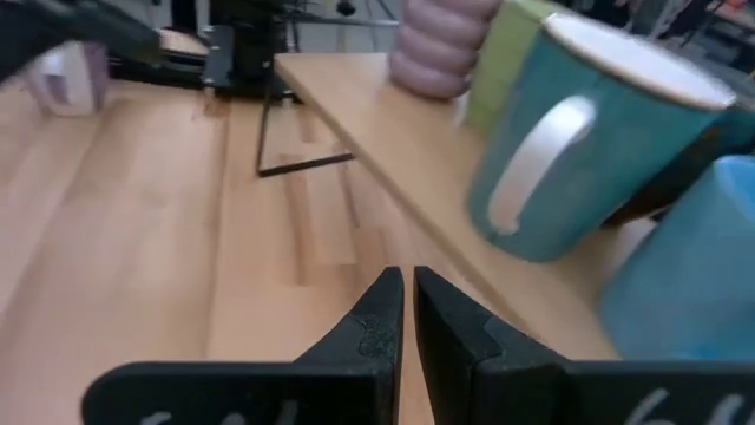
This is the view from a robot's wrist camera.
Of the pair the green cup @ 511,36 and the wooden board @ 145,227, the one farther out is the wooden board.
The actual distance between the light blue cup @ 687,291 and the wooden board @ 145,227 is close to 40.2 centimetres.
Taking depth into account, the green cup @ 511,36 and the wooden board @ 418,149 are 10.7 centimetres apart.
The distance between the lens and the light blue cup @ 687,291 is 17.1 centimetres.
